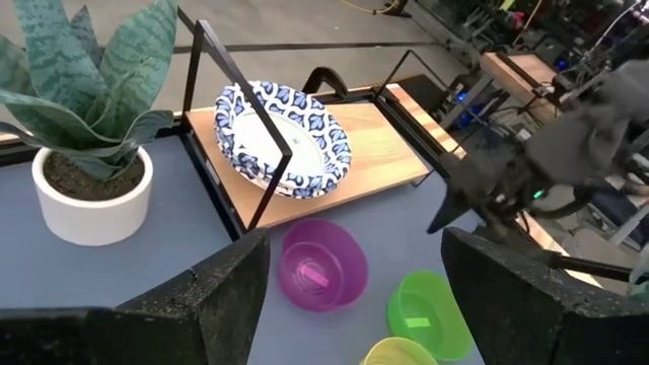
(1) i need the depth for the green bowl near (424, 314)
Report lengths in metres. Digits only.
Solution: 0.468
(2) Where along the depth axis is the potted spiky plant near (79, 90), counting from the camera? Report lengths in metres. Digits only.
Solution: 0.254
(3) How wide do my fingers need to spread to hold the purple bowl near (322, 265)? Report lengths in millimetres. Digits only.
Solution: 113
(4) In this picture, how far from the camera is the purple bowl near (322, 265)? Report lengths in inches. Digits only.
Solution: 17.7
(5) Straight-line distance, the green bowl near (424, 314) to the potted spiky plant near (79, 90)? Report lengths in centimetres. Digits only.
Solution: 47.2
